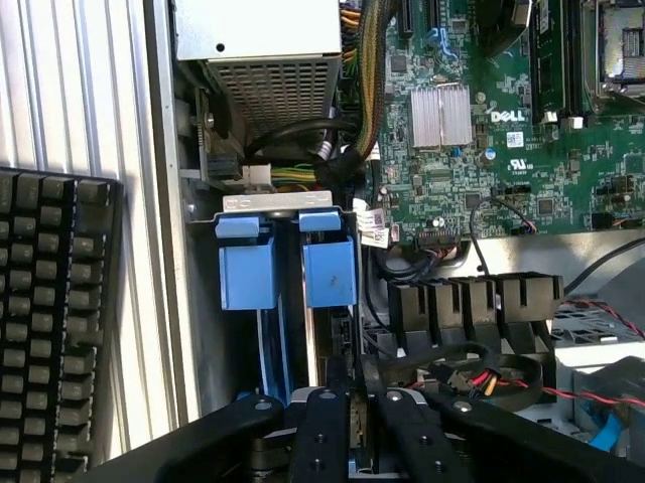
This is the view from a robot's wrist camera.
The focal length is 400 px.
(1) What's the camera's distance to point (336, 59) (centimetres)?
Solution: Estimated at 15.5 cm.
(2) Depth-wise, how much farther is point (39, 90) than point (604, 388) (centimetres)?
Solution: I'd say 10.7 cm.
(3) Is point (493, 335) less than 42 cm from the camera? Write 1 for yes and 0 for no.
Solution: 1
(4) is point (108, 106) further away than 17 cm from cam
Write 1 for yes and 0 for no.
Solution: 1
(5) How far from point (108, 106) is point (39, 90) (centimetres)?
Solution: About 5.4 cm.
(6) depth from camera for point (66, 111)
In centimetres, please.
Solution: It's roughly 31.1 cm from the lens.
